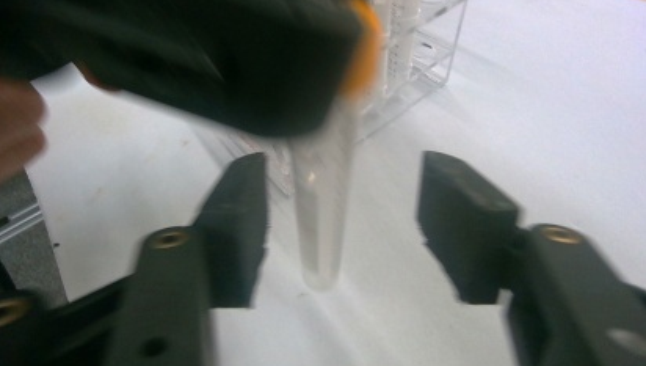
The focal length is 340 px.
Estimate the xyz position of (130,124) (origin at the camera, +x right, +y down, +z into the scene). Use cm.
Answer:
(-15.6, -4.7, 27.3)

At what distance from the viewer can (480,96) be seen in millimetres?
254

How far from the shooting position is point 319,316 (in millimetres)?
174

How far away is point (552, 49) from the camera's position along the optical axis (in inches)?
10.92

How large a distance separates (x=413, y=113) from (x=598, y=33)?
0.182 meters

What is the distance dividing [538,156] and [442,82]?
0.088m

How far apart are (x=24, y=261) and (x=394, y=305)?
1.332 metres

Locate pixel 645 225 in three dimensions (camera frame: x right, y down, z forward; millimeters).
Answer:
(174, 23, 185)

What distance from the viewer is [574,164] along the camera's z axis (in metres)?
0.212

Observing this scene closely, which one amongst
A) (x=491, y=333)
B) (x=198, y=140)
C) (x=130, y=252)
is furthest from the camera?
(x=198, y=140)

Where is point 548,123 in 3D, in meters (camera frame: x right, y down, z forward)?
(0.154, -0.041, 0.233)

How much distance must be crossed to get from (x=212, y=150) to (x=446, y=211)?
0.199 m

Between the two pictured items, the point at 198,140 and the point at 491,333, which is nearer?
the point at 491,333

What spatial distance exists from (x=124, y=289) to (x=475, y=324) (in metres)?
0.161

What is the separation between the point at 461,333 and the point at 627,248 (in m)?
0.102

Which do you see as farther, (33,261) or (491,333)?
(33,261)

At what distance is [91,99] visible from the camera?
0.297m

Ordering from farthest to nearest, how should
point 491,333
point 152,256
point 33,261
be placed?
point 33,261, point 491,333, point 152,256

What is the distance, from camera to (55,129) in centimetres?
27.8

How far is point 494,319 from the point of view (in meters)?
0.166

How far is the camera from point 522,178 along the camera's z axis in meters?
0.210

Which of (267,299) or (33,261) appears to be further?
(33,261)

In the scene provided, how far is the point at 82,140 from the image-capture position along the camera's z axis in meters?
0.267
